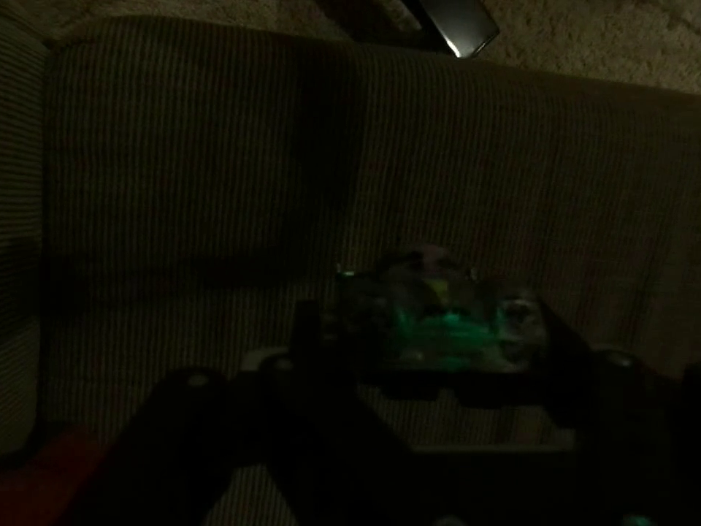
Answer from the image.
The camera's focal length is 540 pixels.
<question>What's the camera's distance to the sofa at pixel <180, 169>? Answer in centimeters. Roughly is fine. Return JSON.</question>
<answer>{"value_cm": 39}</answer>
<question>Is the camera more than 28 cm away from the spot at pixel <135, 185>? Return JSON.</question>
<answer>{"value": true}</answer>
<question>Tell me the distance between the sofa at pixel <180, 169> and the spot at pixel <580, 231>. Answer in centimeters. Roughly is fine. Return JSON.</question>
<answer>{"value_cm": 33}</answer>
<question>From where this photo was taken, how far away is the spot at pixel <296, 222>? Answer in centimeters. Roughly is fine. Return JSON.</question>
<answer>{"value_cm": 42}</answer>
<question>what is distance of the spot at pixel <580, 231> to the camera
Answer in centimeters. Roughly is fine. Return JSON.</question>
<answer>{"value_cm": 46}</answer>
